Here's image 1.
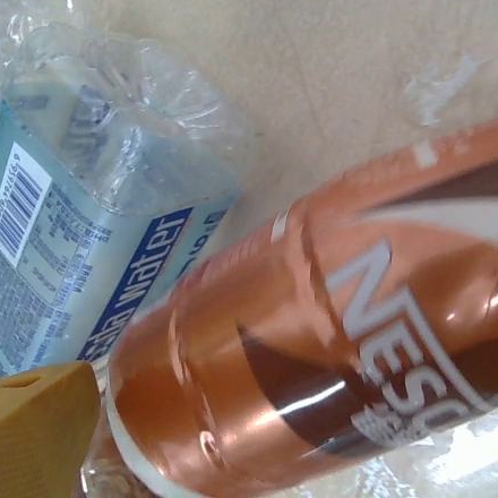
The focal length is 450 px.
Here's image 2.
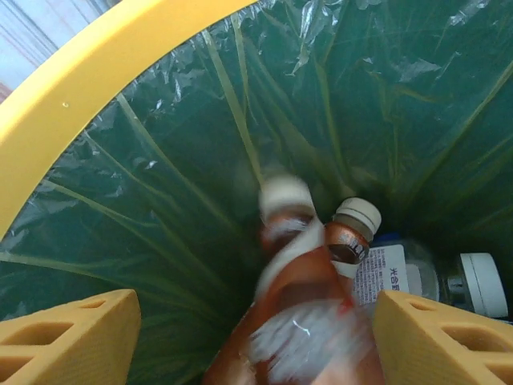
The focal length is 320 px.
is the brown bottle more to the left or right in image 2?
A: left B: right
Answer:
B: right
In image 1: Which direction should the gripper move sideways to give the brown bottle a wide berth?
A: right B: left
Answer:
B: left
